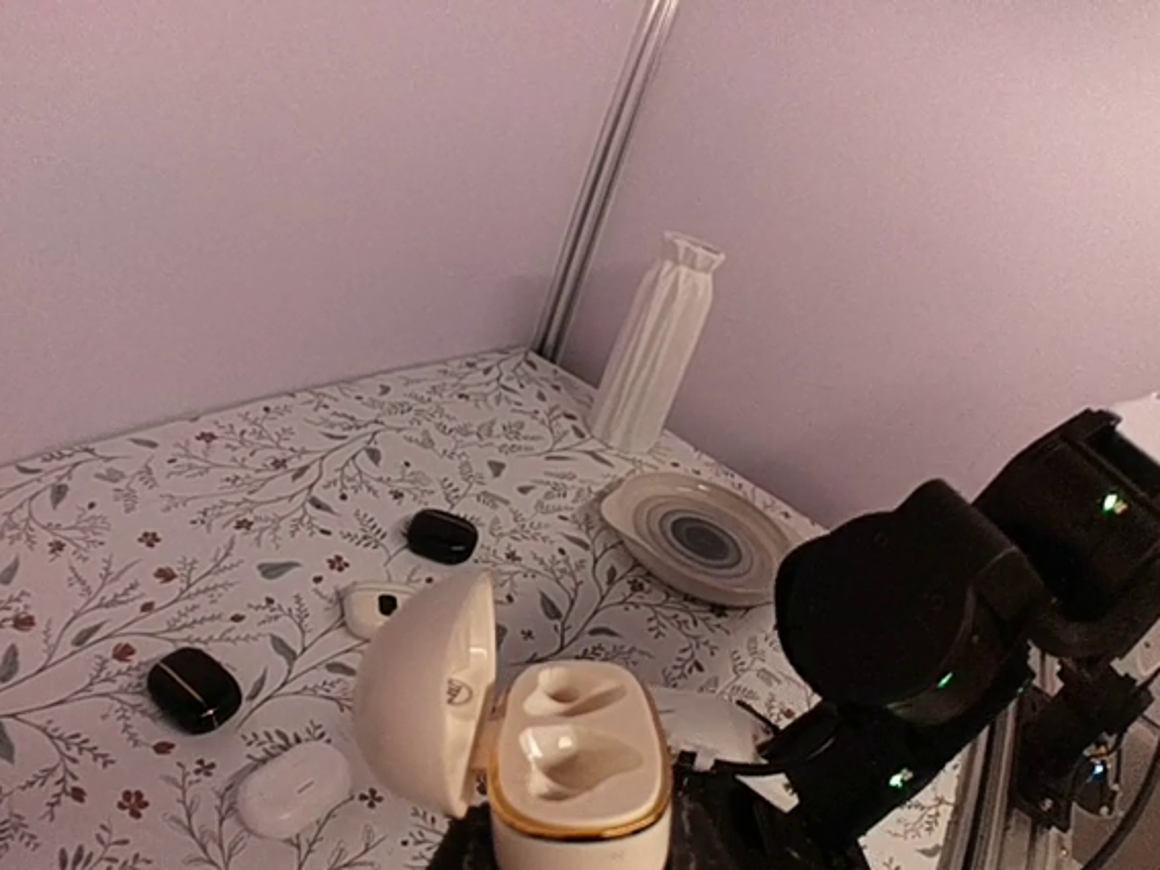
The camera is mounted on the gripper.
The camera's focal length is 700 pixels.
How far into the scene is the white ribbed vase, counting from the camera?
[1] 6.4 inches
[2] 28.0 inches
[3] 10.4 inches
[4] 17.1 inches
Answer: [2] 28.0 inches
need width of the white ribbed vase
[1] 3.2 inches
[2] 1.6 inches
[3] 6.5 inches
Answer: [1] 3.2 inches
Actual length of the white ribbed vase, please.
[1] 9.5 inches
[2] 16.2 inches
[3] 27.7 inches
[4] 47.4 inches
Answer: [1] 9.5 inches
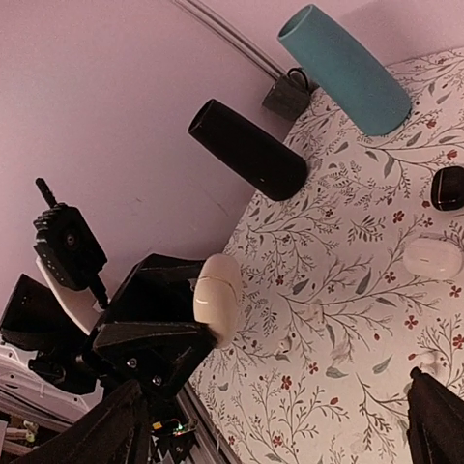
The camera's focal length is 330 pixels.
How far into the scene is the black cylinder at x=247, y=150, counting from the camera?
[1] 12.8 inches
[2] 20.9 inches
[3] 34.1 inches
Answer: [2] 20.9 inches
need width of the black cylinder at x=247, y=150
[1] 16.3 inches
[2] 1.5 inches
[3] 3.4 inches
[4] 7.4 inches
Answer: [3] 3.4 inches
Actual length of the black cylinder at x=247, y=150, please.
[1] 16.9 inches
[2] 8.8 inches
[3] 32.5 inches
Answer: [2] 8.8 inches
